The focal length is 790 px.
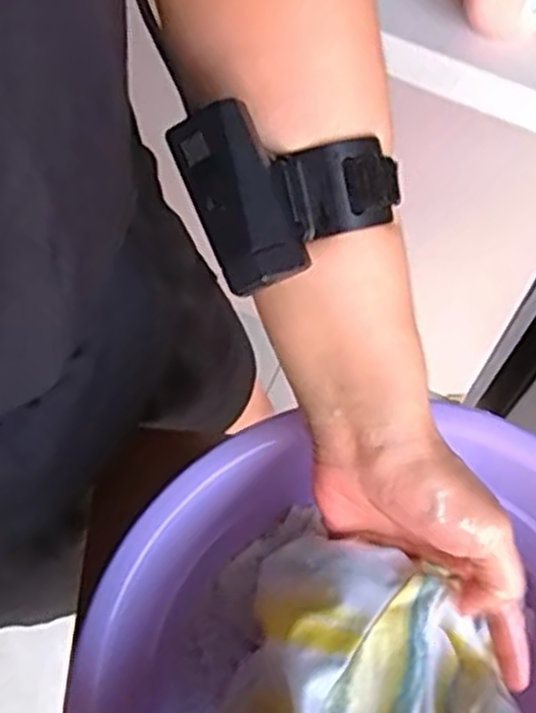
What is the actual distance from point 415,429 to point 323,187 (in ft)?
0.357

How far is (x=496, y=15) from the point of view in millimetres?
657

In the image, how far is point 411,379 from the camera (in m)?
0.341

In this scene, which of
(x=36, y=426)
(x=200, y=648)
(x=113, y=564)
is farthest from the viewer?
(x=200, y=648)

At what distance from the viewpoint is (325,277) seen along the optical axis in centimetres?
34.0

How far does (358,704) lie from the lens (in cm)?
34.5

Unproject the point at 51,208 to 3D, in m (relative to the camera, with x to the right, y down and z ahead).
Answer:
(-0.072, -0.049, 0.279)

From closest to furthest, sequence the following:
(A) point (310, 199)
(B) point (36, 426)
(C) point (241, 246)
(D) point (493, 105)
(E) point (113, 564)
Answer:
(C) point (241, 246) → (A) point (310, 199) → (B) point (36, 426) → (E) point (113, 564) → (D) point (493, 105)

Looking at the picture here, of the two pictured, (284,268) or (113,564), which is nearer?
(284,268)

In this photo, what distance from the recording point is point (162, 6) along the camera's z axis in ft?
1.130

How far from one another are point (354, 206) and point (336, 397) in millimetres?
81

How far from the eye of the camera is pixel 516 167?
778mm

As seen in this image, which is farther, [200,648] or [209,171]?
[200,648]

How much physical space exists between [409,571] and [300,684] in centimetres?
7.8

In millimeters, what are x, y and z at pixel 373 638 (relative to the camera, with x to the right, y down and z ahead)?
(48, 130, 352)

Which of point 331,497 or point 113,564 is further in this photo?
point 113,564

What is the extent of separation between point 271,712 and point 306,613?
47 mm

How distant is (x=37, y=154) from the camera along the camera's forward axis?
0.260m

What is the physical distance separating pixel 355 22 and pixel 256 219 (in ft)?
0.317

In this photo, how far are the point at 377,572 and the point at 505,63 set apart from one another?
48.4cm

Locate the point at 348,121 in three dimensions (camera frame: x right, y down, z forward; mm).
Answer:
(34, -96, 339)

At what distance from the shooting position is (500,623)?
0.391 m

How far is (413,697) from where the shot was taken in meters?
0.345
